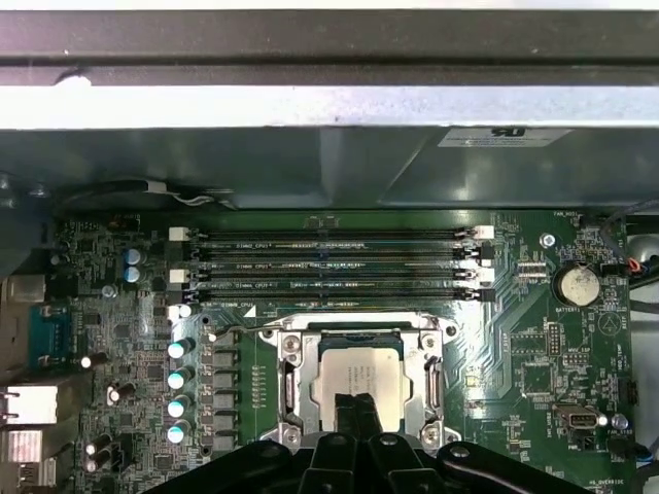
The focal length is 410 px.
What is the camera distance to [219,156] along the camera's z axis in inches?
5.04

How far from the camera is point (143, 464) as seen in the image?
0.20 meters

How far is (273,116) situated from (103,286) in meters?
0.19

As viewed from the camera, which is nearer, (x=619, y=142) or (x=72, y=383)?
(x=619, y=142)

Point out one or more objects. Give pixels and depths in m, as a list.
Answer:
- cpu cover (355, 327): 0.207 m

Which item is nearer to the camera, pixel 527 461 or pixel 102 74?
pixel 102 74

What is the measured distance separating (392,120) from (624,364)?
22.2cm

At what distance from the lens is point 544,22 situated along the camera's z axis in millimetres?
63

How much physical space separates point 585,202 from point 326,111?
0.18m

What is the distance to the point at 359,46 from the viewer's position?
0.06m

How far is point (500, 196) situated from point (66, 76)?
0.559 feet

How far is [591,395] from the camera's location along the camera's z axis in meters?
0.21

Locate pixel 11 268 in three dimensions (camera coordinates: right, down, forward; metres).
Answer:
(-0.126, 0.007, 0.160)

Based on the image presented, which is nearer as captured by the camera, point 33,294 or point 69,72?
point 69,72

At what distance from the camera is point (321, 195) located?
181 millimetres

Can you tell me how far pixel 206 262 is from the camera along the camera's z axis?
20.7 centimetres

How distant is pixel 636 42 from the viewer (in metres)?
0.06

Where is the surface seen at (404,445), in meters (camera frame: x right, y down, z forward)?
(0.021, 0.054, 0.112)
